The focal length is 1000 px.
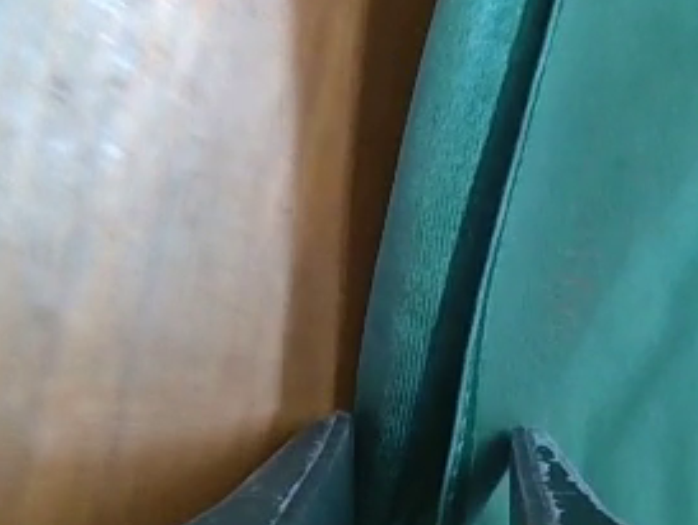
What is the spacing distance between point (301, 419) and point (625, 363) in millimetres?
73

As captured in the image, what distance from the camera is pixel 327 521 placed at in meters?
0.126

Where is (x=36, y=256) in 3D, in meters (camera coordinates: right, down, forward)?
(-0.038, -0.001, 0.128)

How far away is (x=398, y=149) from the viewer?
15.9 centimetres

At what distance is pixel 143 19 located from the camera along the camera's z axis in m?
0.135

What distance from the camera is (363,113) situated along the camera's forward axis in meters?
0.155

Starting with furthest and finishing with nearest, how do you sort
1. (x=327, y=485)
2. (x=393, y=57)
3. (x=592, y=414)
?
(x=592, y=414)
(x=393, y=57)
(x=327, y=485)

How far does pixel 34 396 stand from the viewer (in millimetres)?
128

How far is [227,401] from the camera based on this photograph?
0.470 ft

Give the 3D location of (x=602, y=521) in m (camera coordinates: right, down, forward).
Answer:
(0.026, 0.027, 0.101)

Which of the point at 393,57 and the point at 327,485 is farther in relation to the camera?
the point at 393,57

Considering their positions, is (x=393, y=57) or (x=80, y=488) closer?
(x=80, y=488)

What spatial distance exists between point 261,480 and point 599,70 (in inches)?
4.11

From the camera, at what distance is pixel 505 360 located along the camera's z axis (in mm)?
168

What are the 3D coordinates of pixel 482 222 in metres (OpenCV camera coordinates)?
(0.022, -0.006, 0.158)

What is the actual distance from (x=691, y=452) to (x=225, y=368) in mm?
113

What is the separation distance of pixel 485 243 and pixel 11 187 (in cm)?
7.0

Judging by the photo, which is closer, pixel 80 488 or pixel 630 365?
pixel 80 488

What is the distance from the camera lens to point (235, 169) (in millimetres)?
143

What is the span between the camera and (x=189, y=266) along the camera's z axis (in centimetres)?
13.9

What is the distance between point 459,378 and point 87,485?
0.058m

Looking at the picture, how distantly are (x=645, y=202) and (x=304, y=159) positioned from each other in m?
0.077

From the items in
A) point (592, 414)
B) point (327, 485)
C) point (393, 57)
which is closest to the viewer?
point (327, 485)
